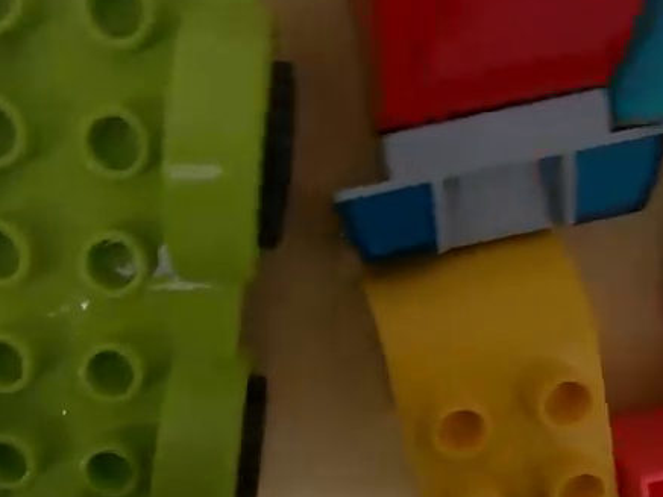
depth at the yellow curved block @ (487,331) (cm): 8.9
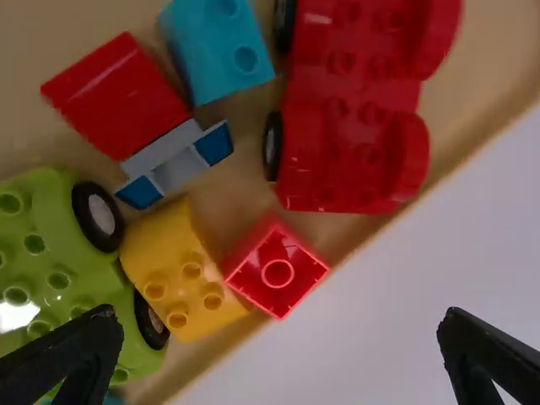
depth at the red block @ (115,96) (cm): 10.7
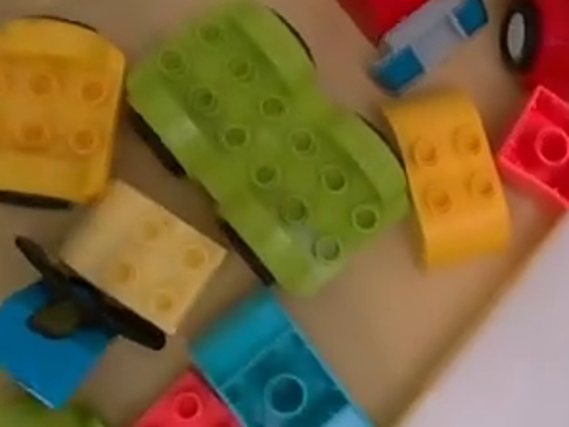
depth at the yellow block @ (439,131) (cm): 26.4
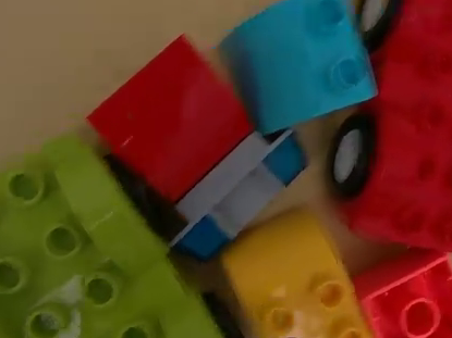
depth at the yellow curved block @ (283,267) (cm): 12.7
